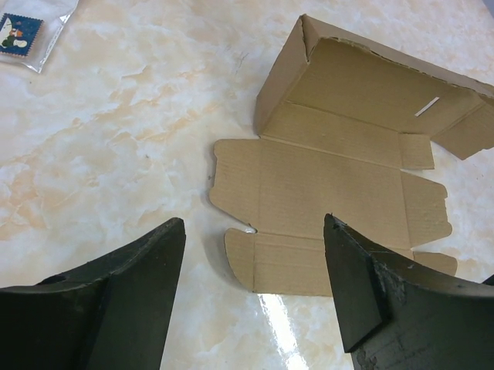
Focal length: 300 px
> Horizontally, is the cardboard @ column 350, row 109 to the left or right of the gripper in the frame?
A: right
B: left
A
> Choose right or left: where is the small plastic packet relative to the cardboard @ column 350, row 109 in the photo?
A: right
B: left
B
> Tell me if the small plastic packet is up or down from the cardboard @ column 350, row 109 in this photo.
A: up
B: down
A
